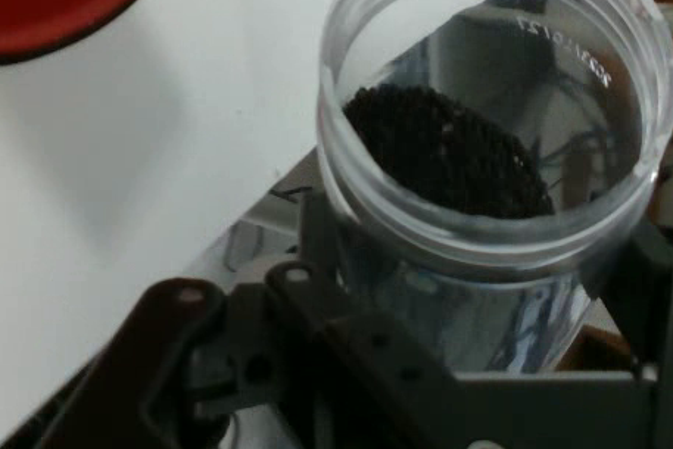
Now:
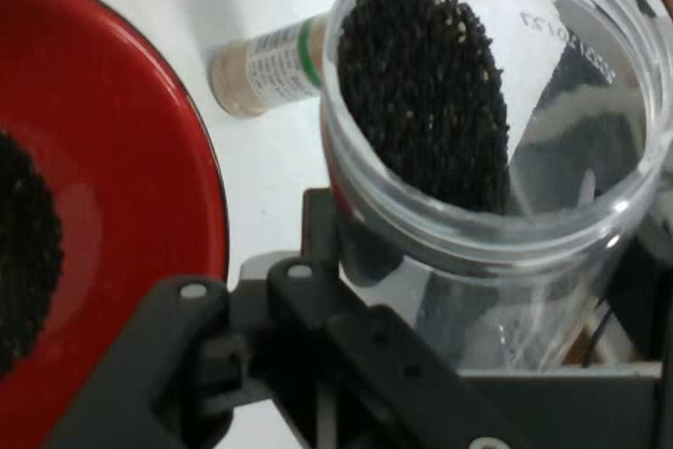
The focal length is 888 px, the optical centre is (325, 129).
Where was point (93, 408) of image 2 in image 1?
on the gripper
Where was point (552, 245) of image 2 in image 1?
moved
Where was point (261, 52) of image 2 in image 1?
out of view
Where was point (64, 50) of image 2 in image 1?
out of view
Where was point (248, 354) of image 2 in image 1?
moved
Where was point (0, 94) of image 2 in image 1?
out of view
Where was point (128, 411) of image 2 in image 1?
on the gripper
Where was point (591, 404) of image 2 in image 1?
on the gripper
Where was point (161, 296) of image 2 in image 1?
on the gripper
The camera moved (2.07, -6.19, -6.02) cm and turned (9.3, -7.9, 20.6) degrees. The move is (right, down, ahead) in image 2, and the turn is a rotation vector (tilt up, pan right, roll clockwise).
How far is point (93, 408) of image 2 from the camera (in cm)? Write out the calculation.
Same point in image 1: it moves with the camera, so can't triangulate
Depth: about 11.0 cm
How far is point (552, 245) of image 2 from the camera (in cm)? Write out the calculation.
Same point in image 1: it moved, so can't triangulate
Depth: about 15.2 cm
